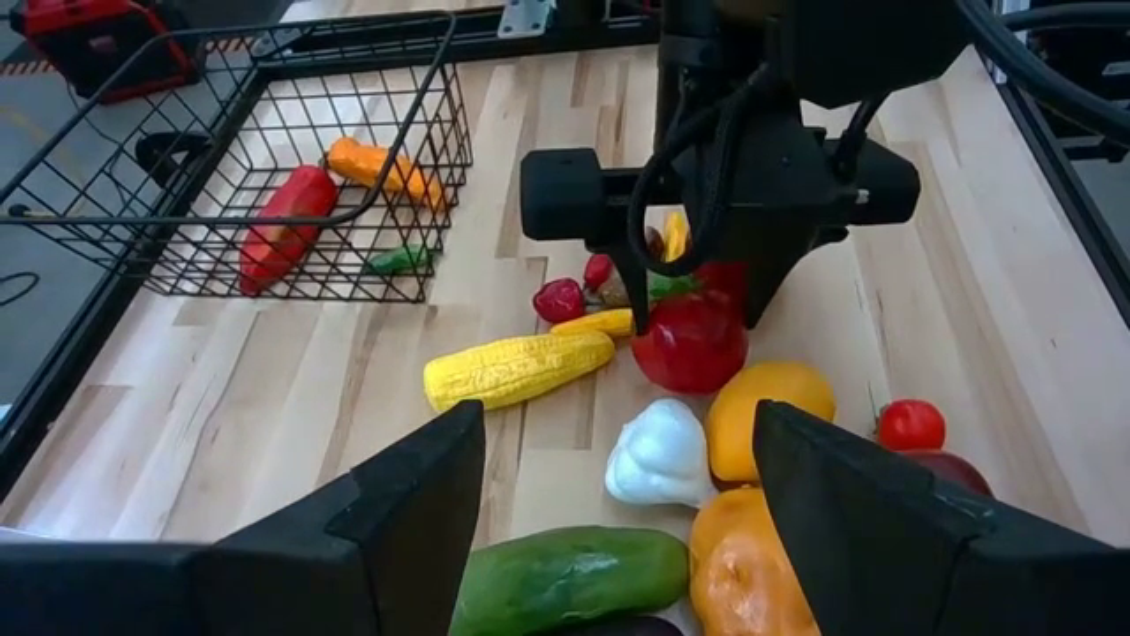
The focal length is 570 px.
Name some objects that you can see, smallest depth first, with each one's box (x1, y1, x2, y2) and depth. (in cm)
1. orange bell pepper: [689, 488, 819, 636], 24.4 cm
2. green cucumber: [448, 526, 689, 636], 27.5 cm
3. red tomato: [878, 399, 946, 450], 30.1 cm
4. yellow corn cob: [424, 332, 614, 412], 34.9 cm
5. red chili pepper: [533, 277, 584, 323], 38.7 cm
6. green cucumber: [365, 244, 431, 276], 44.3 cm
7. red chili pepper: [240, 166, 337, 295], 45.1 cm
8. orange bell pepper: [327, 138, 445, 212], 49.3 cm
9. black wire basket: [0, 12, 473, 302], 53.0 cm

